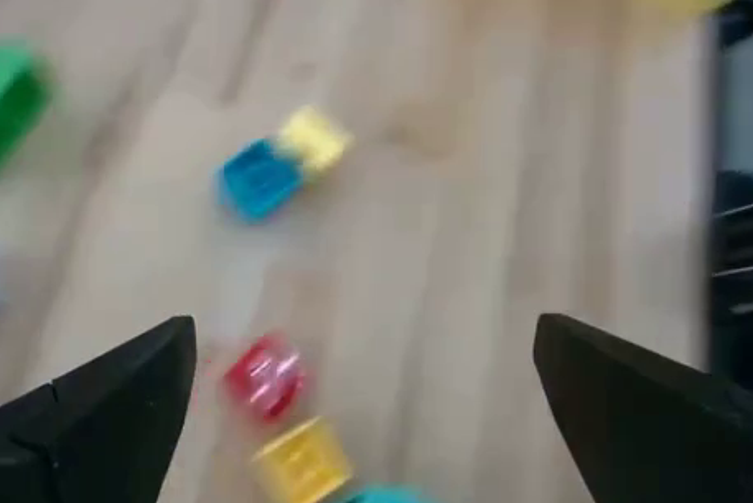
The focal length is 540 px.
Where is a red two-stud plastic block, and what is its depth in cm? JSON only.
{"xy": [262, 378], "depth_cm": 25.6}
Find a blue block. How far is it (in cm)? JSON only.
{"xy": [259, 172], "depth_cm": 28.0}
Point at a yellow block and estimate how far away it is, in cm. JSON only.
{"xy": [304, 462], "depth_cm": 24.9}
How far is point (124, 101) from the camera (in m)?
0.30
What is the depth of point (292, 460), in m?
0.25
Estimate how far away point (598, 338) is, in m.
0.09
